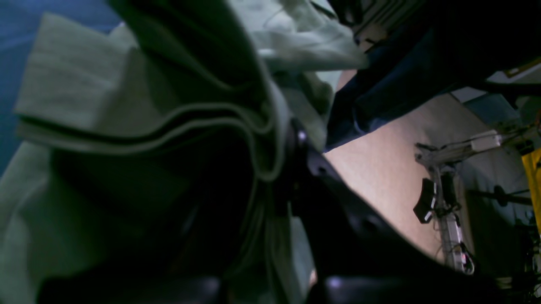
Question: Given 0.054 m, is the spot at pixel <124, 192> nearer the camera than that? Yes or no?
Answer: No.

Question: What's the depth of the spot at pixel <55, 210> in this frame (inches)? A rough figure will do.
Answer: 4 in.

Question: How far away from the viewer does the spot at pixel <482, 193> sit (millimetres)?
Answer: 1938 mm.

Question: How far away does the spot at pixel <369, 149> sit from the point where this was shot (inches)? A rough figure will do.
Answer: 57 in.

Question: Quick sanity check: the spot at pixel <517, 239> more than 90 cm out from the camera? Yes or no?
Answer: Yes.

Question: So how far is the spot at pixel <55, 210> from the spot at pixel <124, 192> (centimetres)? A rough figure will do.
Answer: 3 cm.

